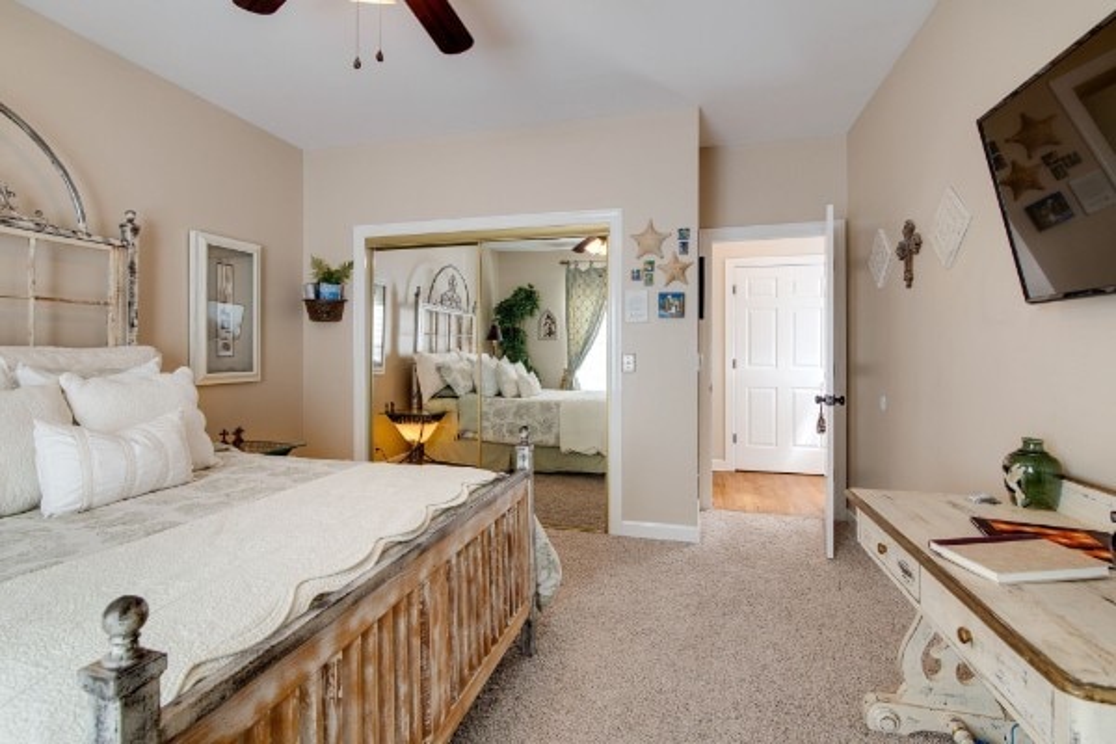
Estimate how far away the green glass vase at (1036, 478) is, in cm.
157.3
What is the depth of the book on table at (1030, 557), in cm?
114.2
